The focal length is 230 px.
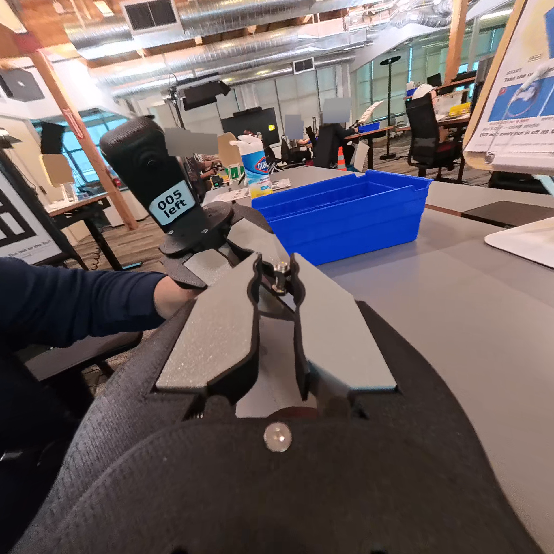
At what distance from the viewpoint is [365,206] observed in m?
0.357

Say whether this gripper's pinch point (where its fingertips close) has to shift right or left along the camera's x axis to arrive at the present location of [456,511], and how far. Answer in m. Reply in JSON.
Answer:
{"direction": "right", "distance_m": 0.031}

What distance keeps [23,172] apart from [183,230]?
5545 millimetres

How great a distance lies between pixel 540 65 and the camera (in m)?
0.258

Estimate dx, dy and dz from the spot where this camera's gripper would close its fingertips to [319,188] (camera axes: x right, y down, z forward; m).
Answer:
(0.098, -0.190, 0.385)

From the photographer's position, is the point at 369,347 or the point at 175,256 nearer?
the point at 369,347

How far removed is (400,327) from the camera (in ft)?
0.844

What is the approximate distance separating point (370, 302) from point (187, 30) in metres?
5.019

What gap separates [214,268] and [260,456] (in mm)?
138

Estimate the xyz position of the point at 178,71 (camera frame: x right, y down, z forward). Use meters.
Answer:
(-2.062, -4.303, 4.865)

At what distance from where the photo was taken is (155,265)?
2.836 meters

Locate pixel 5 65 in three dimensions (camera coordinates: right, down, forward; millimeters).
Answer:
(-4266, -3316, 3646)

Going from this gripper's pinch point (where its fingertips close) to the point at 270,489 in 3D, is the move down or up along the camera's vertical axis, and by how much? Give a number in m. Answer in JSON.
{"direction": "down", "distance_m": 0.053}

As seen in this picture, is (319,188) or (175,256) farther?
(319,188)

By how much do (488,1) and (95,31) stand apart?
6897mm

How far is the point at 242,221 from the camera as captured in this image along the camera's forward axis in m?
0.200

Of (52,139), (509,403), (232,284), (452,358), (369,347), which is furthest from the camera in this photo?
(52,139)

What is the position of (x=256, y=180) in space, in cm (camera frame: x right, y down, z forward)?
(-7.2, -33.8, 81.5)

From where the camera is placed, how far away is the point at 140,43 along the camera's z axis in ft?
11.032

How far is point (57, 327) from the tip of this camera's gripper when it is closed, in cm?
35.2

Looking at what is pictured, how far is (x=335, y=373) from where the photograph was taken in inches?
2.63

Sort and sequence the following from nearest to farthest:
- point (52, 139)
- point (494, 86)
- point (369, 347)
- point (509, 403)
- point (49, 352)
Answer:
point (369, 347)
point (509, 403)
point (494, 86)
point (49, 352)
point (52, 139)

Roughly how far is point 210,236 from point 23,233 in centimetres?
80.3

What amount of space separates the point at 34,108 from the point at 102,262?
3.377 m

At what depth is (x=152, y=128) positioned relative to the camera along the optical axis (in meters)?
0.164

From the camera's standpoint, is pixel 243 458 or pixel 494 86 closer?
pixel 243 458

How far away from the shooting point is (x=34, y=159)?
399.5cm
